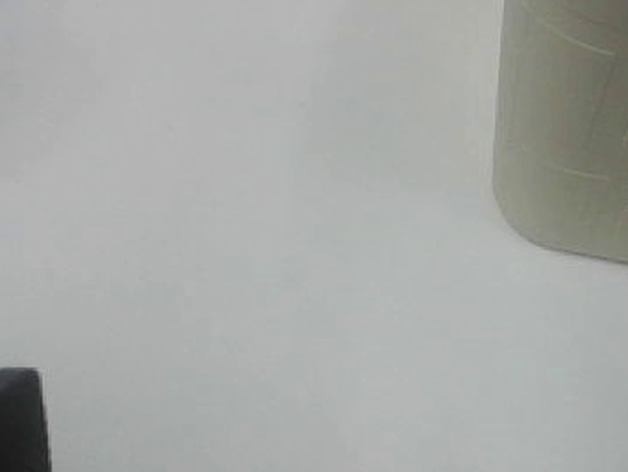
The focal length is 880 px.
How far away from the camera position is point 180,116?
40.8 centimetres

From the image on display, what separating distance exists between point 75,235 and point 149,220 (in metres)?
0.03

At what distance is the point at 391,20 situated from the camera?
43.5 centimetres

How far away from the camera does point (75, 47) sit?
1.414 feet

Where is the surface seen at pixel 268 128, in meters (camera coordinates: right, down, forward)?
(-0.021, -0.049, 0.403)

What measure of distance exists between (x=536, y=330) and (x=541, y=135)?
0.281 ft

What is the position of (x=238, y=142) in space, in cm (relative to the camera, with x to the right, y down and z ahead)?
(-3.4, -4.2, 40.0)

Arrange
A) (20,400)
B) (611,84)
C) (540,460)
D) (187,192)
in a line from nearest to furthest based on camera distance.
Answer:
(20,400)
(611,84)
(540,460)
(187,192)

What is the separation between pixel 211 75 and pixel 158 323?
128 millimetres

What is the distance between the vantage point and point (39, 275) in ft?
1.21

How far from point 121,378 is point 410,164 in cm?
15.1

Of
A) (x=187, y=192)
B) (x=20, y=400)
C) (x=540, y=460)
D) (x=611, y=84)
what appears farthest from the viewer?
(x=187, y=192)

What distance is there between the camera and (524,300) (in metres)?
0.36

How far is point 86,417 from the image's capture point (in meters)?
0.34

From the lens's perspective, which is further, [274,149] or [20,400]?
[274,149]

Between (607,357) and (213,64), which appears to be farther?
(213,64)

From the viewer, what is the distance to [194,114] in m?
0.41

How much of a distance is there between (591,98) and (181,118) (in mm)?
199

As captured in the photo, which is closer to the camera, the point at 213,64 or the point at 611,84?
the point at 611,84

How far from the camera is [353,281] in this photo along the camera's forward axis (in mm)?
363

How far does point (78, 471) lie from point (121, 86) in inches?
7.00

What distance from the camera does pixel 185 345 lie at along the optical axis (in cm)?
35.2

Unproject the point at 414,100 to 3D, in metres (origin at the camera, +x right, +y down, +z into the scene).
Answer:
(0.047, -0.063, 0.409)
